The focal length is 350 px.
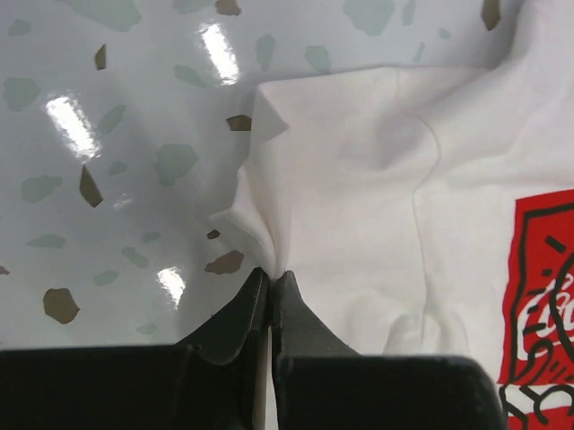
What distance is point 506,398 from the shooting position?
285 mm

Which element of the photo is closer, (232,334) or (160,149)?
(232,334)

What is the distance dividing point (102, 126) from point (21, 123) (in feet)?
0.097

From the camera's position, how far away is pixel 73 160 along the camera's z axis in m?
0.150

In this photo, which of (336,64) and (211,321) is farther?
(336,64)

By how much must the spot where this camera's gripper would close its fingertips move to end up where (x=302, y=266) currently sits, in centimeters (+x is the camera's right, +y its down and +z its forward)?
(1.4, 0.3, 4.9)

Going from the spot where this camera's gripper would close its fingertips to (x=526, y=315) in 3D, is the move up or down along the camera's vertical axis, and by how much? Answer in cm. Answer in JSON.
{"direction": "down", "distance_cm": 5.2}

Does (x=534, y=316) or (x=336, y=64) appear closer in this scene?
(x=336, y=64)

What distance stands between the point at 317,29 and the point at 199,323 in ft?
0.533

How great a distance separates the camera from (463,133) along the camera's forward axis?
0.629 ft

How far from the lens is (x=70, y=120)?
14.6 centimetres

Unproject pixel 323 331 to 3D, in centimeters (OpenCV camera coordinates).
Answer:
(0.7, 2.7, 8.3)

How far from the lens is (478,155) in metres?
0.203

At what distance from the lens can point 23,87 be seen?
0.138 metres

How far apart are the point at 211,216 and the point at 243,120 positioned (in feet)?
0.161

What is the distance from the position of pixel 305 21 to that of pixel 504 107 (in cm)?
12.0

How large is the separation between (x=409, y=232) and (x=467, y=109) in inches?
2.99

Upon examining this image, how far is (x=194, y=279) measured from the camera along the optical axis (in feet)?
0.596

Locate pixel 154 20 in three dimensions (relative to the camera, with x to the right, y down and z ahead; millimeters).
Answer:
(-58, -83, 146)

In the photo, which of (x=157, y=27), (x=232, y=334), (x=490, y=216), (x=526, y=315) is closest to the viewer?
(x=232, y=334)

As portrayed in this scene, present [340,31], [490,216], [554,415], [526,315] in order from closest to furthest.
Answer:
[340,31] < [490,216] < [526,315] < [554,415]

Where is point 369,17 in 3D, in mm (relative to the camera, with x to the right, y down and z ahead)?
(38, -101, 174)

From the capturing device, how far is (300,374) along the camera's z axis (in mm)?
32

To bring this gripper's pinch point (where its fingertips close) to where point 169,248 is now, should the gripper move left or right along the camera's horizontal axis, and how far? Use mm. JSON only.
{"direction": "left", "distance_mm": 53}

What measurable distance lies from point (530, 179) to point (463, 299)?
0.297 ft

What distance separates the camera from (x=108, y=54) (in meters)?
0.144

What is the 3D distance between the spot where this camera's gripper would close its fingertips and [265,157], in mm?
57
